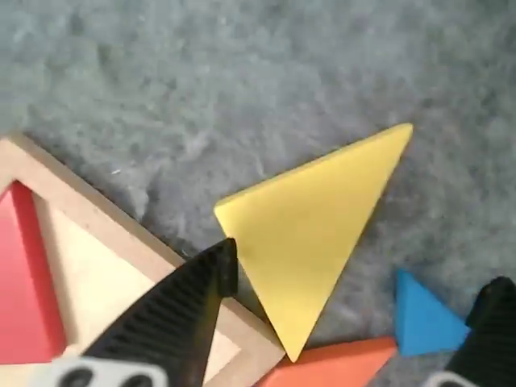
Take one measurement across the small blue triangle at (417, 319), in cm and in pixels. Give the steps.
Real span ≈ 2.4 cm
Edge pixels: (397, 343), (437, 299)
Span in pixels = √((437 - 397)² + (343 - 299)²) = 59 px
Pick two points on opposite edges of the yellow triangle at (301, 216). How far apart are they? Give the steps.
Real span ≈ 4.4 cm
Edge pixels: (245, 188), (355, 244)
Span in pixels = √((355 - 245)² + (244 - 188)²) = 123 px
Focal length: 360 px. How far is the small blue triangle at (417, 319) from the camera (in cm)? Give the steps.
Distance = focal length · real span / span in pixels = 360 · 2.4 / 59 = 14.6 cm
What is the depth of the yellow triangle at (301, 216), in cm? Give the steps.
Distance = focal length · real span / span in pixels = 360 · 4.4 / 123 = 12.9 cm
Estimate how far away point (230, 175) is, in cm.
12.8
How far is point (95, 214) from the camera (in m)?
0.12
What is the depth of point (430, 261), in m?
0.14
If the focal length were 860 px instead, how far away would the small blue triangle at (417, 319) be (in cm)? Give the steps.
Distance = focal length · real span / span in pixels = 860 · 2.4 / 59 = 35.0 cm
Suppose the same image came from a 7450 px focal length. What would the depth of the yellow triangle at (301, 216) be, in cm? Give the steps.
Distance = focal length · real span / span in pixels = 7450 · 4.4 / 123 = 266.5 cm
